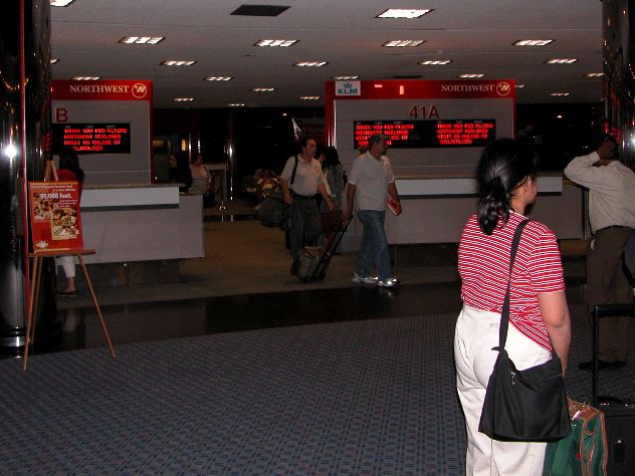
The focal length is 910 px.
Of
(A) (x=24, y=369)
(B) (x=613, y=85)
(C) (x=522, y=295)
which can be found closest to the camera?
(C) (x=522, y=295)

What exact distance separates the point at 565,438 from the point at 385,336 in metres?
4.16

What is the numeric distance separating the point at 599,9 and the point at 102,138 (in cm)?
888

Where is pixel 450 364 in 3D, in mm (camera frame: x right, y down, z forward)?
(901, 853, 6129)

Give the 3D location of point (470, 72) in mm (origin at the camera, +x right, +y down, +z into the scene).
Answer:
(2604, -2809, 15392)

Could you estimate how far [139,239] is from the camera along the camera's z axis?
10124 mm

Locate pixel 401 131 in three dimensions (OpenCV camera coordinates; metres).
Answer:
(1.41, -1.80, 15.24)

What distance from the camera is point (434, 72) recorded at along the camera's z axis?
15.2 meters

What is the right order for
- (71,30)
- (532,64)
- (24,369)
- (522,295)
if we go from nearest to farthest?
(522,295) < (24,369) < (71,30) < (532,64)

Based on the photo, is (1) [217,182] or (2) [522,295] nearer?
(2) [522,295]

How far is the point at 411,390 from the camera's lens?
5450mm

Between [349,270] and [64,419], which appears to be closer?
[64,419]

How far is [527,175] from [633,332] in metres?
4.42

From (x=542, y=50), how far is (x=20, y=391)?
30.3ft

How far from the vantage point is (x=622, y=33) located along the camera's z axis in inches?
280

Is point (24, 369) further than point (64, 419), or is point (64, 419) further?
point (24, 369)

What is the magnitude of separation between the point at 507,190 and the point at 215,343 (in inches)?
173

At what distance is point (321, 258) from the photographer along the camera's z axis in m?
10.0

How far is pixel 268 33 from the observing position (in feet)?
35.1

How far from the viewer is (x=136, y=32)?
10538 mm

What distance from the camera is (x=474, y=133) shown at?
51.2 ft

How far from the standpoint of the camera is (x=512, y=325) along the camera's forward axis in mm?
2799

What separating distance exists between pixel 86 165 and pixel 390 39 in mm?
6469
